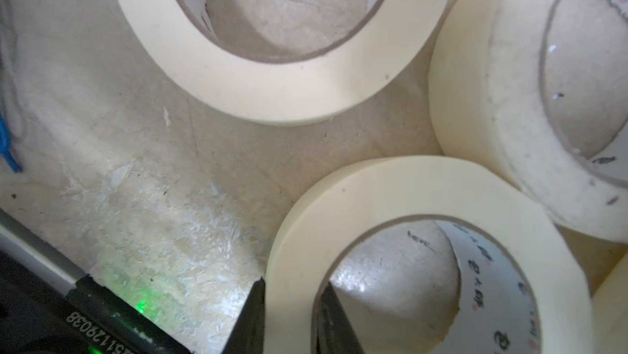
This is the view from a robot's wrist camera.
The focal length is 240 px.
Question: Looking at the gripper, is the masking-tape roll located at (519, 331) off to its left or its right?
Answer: Relative to the gripper, the masking-tape roll located at (519, 331) is on the right.

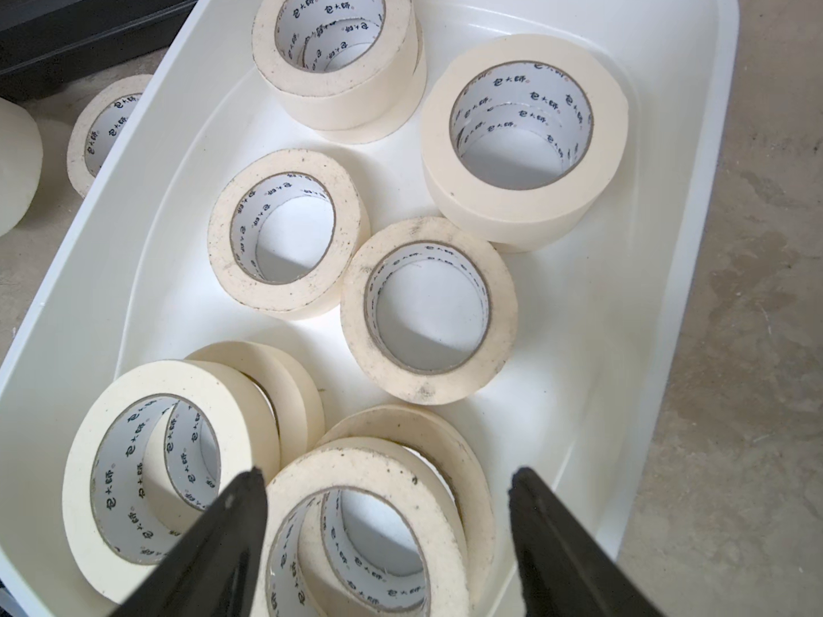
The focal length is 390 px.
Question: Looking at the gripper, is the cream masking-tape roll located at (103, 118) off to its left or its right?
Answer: Relative to the gripper, the cream masking-tape roll located at (103, 118) is on the left.

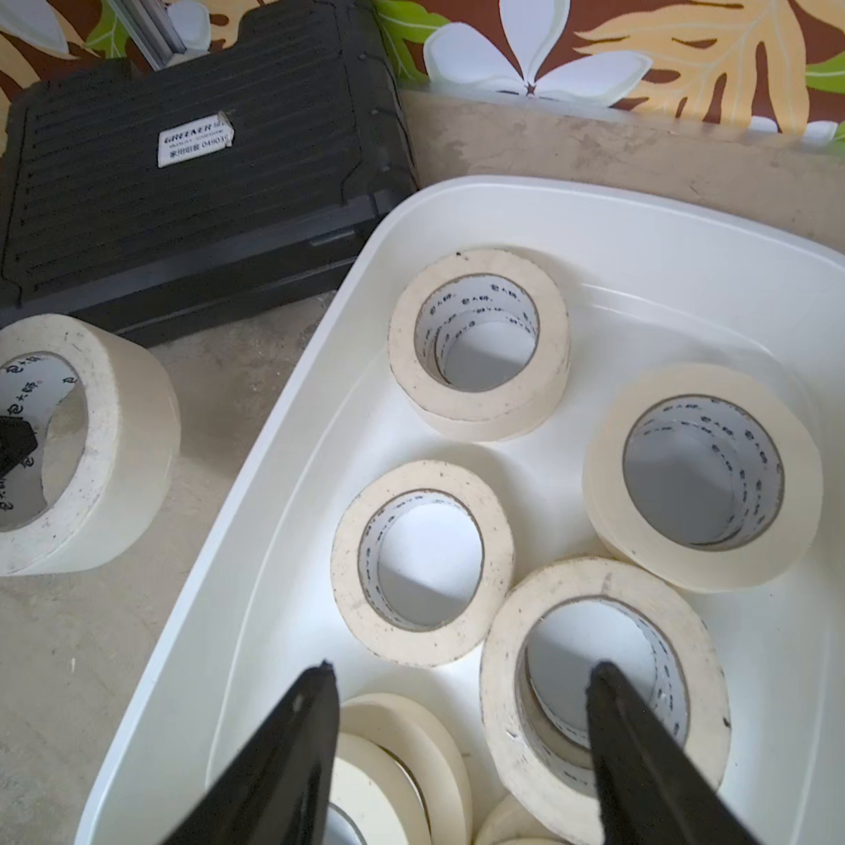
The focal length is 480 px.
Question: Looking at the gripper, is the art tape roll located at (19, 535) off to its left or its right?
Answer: Relative to the gripper, the art tape roll located at (19, 535) is on the left.

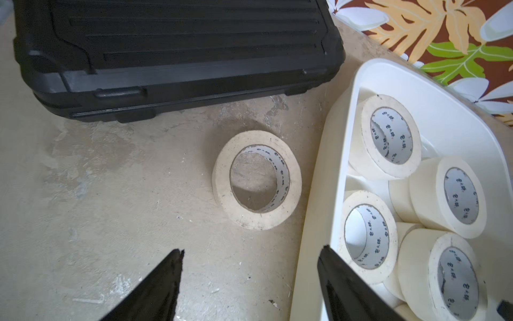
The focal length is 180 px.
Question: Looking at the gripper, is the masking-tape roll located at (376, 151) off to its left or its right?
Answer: Relative to the gripper, the masking-tape roll located at (376, 151) is on the right.

